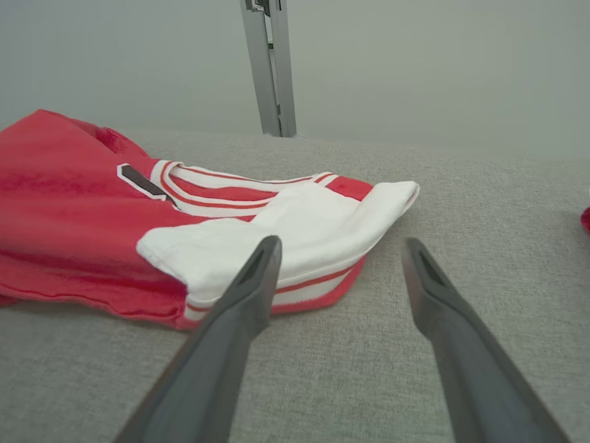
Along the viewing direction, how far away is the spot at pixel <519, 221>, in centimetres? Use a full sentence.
The photo places the spot at pixel <519, 221> at a depth of 20.7 cm.
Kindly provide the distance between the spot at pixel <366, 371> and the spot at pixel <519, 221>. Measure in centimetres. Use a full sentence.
The segment joining the spot at pixel <366, 371> and the spot at pixel <519, 221> has a length of 16.6 cm.
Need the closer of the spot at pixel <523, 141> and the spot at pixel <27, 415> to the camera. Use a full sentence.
When the spot at pixel <523, 141> and the spot at pixel <27, 415> are compared by distance to the camera, the closer is the spot at pixel <27, 415>.
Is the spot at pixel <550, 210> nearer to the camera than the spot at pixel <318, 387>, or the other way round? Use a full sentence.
The nearer to the camera, of the spot at pixel <318, 387> and the spot at pixel <550, 210>, is the spot at pixel <318, 387>.
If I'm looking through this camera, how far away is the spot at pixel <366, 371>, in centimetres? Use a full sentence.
Measured from the camera, the spot at pixel <366, 371> is 13.8 cm away.
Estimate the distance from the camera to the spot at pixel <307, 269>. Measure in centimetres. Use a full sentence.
The z-distance from the camera to the spot at pixel <307, 269> is 15.7 cm.
